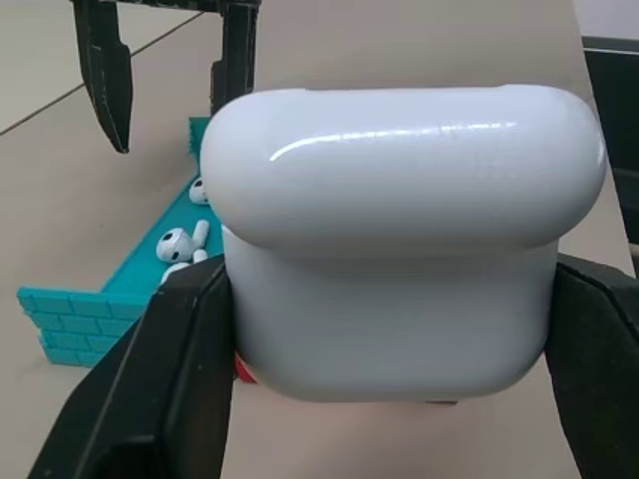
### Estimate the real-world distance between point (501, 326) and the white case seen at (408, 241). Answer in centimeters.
2.4 centimeters

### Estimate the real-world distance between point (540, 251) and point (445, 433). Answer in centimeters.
9.5 centimeters

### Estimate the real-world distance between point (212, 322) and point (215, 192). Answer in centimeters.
1.9 centimeters

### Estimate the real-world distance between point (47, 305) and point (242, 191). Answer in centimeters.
14.8 centimeters

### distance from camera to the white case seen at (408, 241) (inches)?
2.8 inches

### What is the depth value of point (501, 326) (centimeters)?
8.6 centimeters

